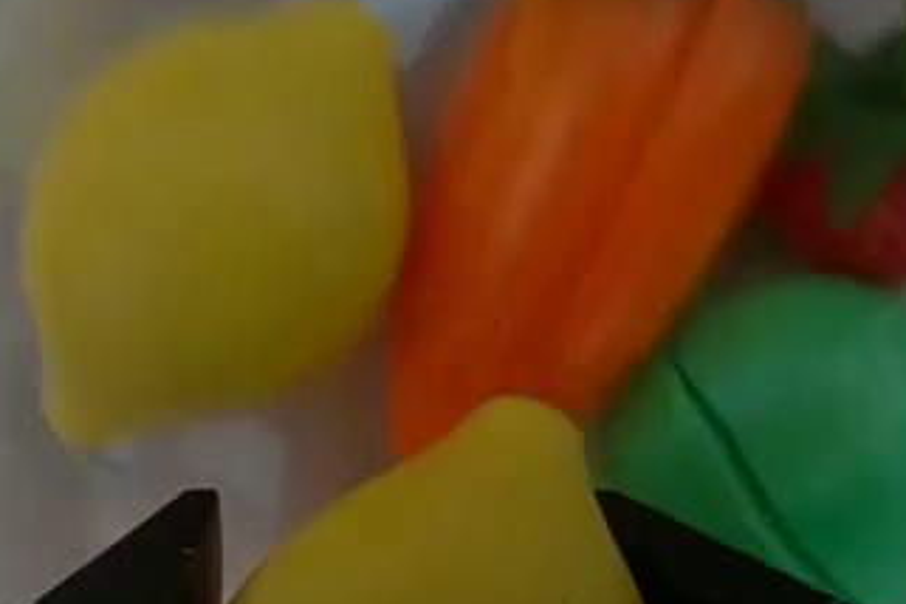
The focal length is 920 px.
Please work out how wide the yellow lemon-shaped fruit @ [215, 221] is.
Best guess: 1.7 inches.
